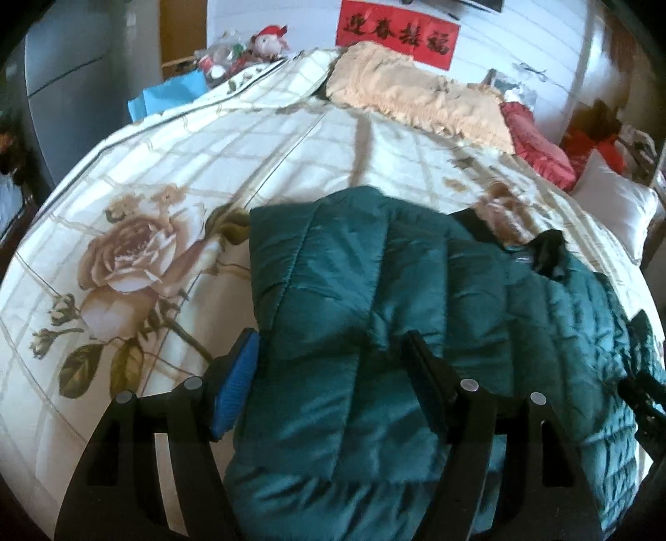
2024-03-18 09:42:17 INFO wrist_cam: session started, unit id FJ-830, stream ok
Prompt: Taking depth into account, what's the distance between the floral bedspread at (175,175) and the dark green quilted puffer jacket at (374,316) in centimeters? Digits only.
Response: 32.6

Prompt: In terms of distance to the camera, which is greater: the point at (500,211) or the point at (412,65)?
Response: point at (412,65)

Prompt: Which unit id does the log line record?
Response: FJ-830

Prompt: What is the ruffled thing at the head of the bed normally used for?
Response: Resting your head on

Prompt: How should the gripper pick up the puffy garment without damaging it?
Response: Pinch gently and avoid snagging it

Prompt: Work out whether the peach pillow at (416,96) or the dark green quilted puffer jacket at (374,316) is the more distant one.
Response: peach pillow

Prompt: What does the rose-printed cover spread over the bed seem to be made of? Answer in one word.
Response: Fabric

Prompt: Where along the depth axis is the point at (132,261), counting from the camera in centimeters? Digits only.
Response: 19.6

